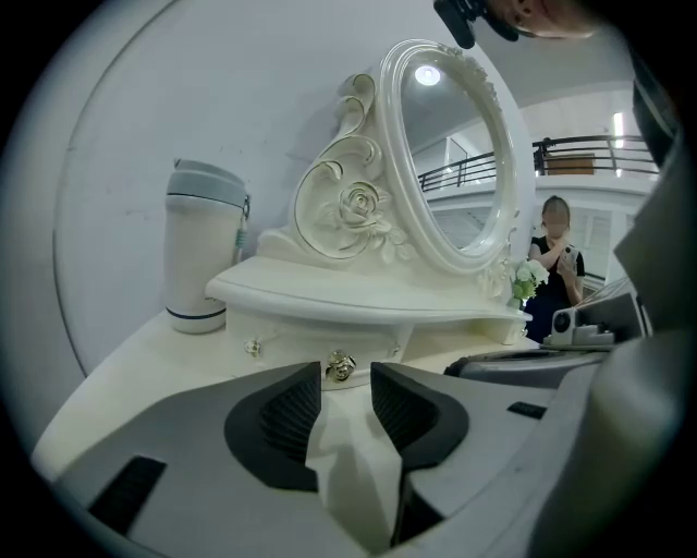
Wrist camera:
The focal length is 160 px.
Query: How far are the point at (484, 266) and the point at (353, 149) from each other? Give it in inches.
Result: The distance is about 16 in.
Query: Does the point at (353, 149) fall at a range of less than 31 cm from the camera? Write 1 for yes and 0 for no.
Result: 1
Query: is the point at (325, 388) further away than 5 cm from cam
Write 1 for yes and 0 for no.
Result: 1
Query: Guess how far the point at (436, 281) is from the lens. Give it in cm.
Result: Around 32 cm.
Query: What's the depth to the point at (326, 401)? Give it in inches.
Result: Estimated at 5 in.
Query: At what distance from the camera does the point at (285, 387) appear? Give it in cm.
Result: Close to 7 cm.
